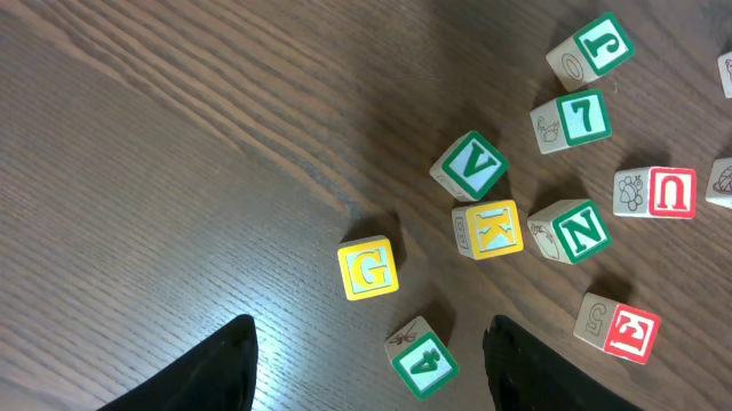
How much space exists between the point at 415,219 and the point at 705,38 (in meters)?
0.24

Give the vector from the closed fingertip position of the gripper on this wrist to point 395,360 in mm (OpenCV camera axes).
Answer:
(16, 53, 114)

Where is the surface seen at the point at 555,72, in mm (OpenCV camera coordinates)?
(125, -90, 247)

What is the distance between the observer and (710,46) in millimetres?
255

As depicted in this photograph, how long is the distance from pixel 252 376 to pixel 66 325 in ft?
0.67

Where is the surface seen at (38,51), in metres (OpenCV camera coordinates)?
(-0.203, -0.095, 0.226)

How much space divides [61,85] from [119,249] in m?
0.11

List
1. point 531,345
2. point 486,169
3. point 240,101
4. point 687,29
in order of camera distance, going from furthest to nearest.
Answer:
1. point 687,29
2. point 240,101
3. point 486,169
4. point 531,345

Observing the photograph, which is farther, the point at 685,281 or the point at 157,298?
the point at 685,281

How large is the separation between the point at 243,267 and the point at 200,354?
0.549ft

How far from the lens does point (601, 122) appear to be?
0.714ft

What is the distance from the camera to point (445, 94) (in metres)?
0.24

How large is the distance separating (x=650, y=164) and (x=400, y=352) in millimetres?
211

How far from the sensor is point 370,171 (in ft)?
0.78

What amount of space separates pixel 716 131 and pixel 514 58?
15.2 cm

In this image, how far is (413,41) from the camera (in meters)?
0.24

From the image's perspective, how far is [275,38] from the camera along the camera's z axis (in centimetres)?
23.6

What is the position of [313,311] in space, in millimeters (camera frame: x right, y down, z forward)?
(-35, 67, 235)

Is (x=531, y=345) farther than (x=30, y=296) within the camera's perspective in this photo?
No

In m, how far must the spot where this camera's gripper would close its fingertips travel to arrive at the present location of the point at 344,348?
0.15

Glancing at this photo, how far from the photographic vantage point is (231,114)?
0.23 meters

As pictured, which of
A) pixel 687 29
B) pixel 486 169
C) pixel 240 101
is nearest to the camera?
pixel 486 169

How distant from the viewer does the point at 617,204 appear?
24.6 cm

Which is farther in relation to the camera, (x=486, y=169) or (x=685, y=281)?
(x=685, y=281)

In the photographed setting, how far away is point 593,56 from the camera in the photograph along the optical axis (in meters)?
0.22

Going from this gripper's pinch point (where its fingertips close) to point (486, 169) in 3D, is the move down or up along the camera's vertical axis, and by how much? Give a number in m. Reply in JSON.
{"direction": "up", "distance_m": 0.055}

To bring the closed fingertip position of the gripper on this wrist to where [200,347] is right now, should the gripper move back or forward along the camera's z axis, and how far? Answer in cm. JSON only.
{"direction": "back", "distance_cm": 2.0}
